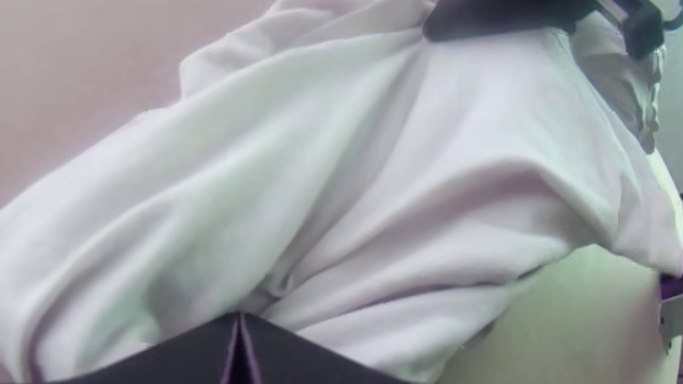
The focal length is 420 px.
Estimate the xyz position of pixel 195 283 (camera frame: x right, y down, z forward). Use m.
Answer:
(-0.037, 0.024, 0.102)

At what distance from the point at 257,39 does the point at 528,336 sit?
0.20 metres

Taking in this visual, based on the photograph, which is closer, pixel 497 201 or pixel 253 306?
pixel 253 306

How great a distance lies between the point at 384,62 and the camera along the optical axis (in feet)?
0.60

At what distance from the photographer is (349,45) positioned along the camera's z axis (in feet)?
0.57

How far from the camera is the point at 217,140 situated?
0.401ft

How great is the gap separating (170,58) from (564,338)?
25.8 centimetres

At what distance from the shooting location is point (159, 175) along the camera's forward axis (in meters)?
0.11

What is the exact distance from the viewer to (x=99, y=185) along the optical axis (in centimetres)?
9.6

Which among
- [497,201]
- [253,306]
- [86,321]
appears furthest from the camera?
[497,201]

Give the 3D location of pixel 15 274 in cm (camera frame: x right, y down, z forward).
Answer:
(-7.9, 2.0, 8.0)

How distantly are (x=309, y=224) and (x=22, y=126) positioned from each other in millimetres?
109

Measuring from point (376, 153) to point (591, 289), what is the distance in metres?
0.21

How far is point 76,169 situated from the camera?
0.10 metres

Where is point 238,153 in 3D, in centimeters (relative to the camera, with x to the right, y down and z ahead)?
(-3.1, -1.2, 12.3)

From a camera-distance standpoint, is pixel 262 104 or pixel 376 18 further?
pixel 376 18

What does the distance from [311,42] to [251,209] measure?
8.7cm

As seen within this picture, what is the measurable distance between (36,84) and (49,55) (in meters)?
0.02

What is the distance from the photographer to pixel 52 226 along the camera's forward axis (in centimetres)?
8.7

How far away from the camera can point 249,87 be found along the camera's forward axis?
13.5 centimetres

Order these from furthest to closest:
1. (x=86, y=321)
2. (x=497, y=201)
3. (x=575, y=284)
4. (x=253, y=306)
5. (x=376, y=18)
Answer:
(x=575, y=284)
(x=376, y=18)
(x=497, y=201)
(x=253, y=306)
(x=86, y=321)

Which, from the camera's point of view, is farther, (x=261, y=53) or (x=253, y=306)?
(x=261, y=53)

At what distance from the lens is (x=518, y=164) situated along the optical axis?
0.14 m
